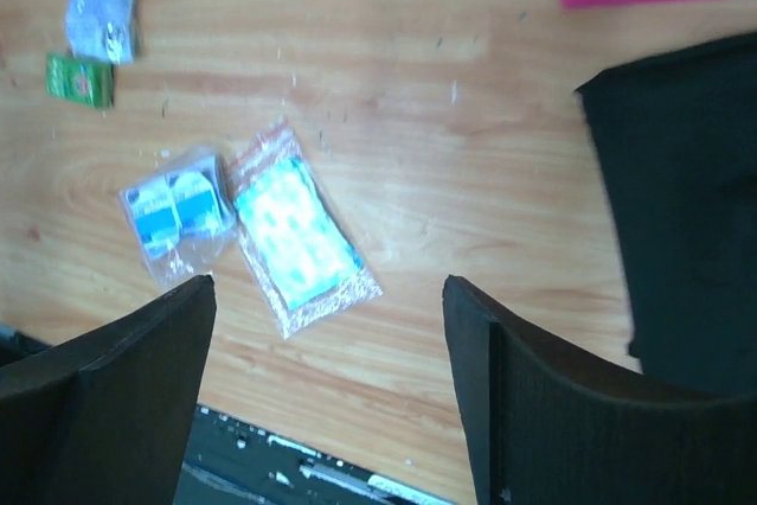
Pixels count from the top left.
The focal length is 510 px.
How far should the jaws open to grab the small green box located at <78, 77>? approximately 3.3 cm
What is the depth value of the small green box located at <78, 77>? approximately 38.9 cm
